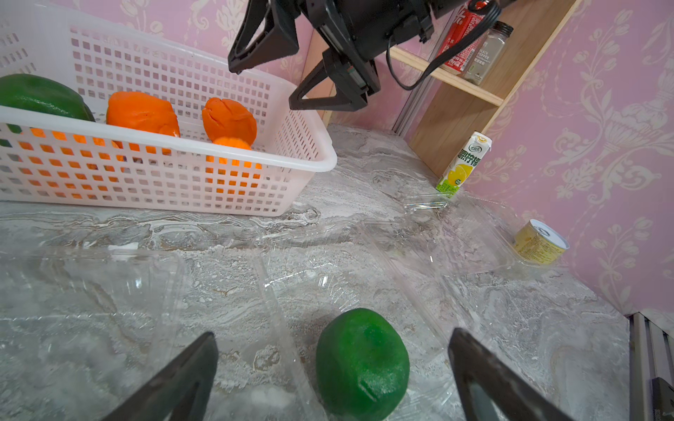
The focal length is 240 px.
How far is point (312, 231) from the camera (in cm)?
32.4
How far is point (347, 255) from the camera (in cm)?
31.4
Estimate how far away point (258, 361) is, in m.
0.191
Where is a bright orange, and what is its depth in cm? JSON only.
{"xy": [139, 111], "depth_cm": 25.4}
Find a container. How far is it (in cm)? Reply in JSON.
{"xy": [90, 313], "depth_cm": 17.5}
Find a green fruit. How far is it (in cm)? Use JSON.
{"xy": [361, 351], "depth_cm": 16.7}
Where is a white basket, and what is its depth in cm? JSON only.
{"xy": [71, 161], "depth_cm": 18.3}
